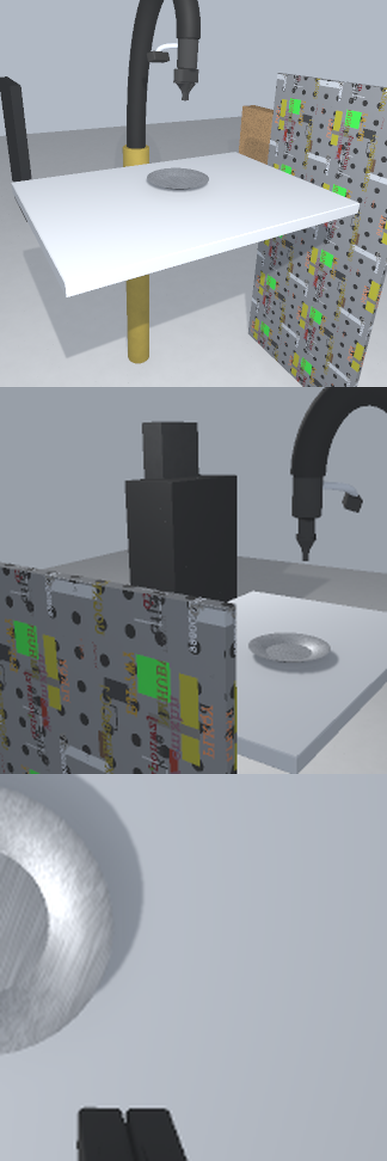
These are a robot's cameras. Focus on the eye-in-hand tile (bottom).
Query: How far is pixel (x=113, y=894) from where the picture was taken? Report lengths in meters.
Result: 0.310
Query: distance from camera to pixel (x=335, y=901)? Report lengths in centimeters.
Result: 34.3
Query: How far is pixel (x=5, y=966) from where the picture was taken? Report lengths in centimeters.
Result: 30.8
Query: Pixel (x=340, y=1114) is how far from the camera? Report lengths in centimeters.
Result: 40.5
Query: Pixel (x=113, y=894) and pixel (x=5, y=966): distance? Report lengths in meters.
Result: 0.078
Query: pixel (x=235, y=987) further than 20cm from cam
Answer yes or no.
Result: Yes.
